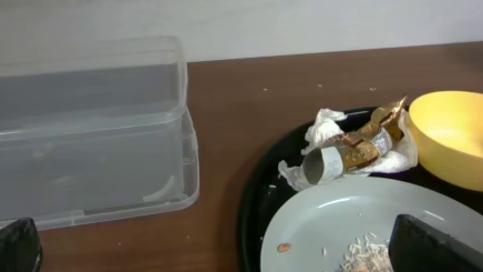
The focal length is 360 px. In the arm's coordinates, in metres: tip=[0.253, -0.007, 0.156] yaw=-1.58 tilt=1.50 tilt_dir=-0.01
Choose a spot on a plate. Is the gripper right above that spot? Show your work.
Plate: pixel (349, 230)
Where the gripper would land: below the image
Error right in the image: about 0.100 m
Error up in the image: about 0.139 m
Image right, in the arm's axes = (cos(yaw), sin(yaw)) = (cos(-1.58), sin(-1.58)) = (-0.009, -1.000)
Image up, in the arm's axes = (-sin(yaw), cos(yaw)) = (1.000, -0.009)
Move = error right * image right + error up * image up = 0.100 * (-0.009, -1.000) + 0.139 * (1.000, -0.009) = (0.138, -0.101) m
Target = tip + move = (0.253, -0.007) + (0.138, -0.101) = (0.391, -0.108) m
Length of the move = sqrt(0.138^2 + (-0.101)^2) = 0.171 m
Lined up (within 0.02 m)? 0.171 >= 0.02, so no
